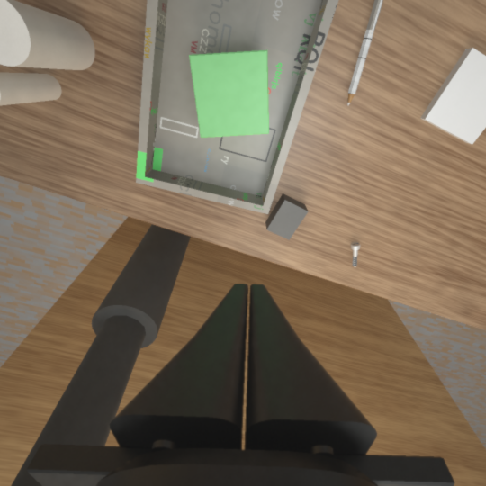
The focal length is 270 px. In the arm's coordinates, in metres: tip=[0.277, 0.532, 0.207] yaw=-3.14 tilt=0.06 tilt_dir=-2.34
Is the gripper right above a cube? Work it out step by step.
Cube: pixel (231, 93)
Where the gripper would land: (246, 172)
Offset right in the picture ≈ -0.013 m
Offset up in the picture ≈ 0.077 m
Picture right, in the arm's axes = (cos(yaw), sin(yaw)) = (cos(-3.14), sin(-3.14)) = (-1.000, -0.002)
Picture up, in the arm's axes = (-sin(yaw), cos(yaw)) = (0.002, -1.000)
Move = offset right × picture right + offset up × picture up = -0.013 × (-1.000, -0.002) + 0.077 × (0.002, -1.000) = (0.013, -0.077) m
Target = tip + move = (0.277, 0.532) + (0.013, -0.077) = (0.290, 0.455) m
Length of the move = √(0.013² + (-0.077)²) = 0.078 m
Lined up (within 0.02 m)? 0.078 ≥ 0.02, so no
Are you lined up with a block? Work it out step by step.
Block: pixel (286, 217)
Where the gripper would land: (246, 172)
Offset right in the picture ≈ 0.046 m
Offset up in the picture ≈ -0.043 m
Picture right, in the arm's axes = (cos(yaw), sin(yaw)) = (cos(-3.14), sin(-3.14)) = (-1.000, -0.002)
Picture up, in the arm's axes = (-sin(yaw), cos(yaw)) = (0.002, -1.000)
Move = offset right × picture right + offset up × picture up = 0.046 × (-1.000, -0.002) + (-0.043) × (0.002, -1.000) = (-0.046, 0.043) m
Target = tip + move = (0.277, 0.532) + (-0.046, 0.043) = (0.231, 0.575) m
Length of the move = √((-0.046)² + 0.043²) = 0.063 m
Lined up (within 0.02 m)? 0.063 ≥ 0.02, so no
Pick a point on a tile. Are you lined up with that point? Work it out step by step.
Tile: pixel (471, 96)
Where the gripper would land: (246, 172)
Offset right in the picture ≈ 0.209 m
Offset up in the picture ≈ 0.080 m
Picture right, in the arm's axes = (cos(yaw), sin(yaw)) = (cos(-3.14), sin(-3.14)) = (-1.000, -0.002)
Picture up, in the arm's axes = (-sin(yaw), cos(yaw)) = (0.002, -1.000)
Move = offset right × picture right + offset up × picture up = 0.209 × (-1.000, -0.002) + 0.080 × (0.002, -1.000) = (-0.209, -0.080) m
Target = tip + move = (0.277, 0.532) + (-0.209, -0.080) = (0.068, 0.452) m
Length of the move = √((-0.209)² + (-0.080)²) = 0.224 m
Lined up (within 0.02 m)? 0.224 ≥ 0.02, so no
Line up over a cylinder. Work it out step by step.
Cylinder: pixel (27, 36)
Where the gripper would land: (246, 172)
Offset right in the picture ≈ -0.135 m
Offset up in the picture ≈ 0.103 m
Picture right, in the arm's axes = (cos(yaw), sin(yaw)) = (cos(-3.14), sin(-3.14)) = (-1.000, -0.002)
Picture up, in the arm's axes = (-sin(yaw), cos(yaw)) = (0.002, -1.000)
Move = offset right × picture right + offset up × picture up = -0.135 × (-1.000, -0.002) + 0.103 × (0.002, -1.000) = (0.135, -0.103) m
Target = tip + move = (0.277, 0.532) + (0.135, -0.103) = (0.412, 0.429) m
Length of the move = √(0.135² + (-0.103)²) = 0.170 m
Lined up before moving (within 0.02 m)? 0.170 ≥ 0.02, so no
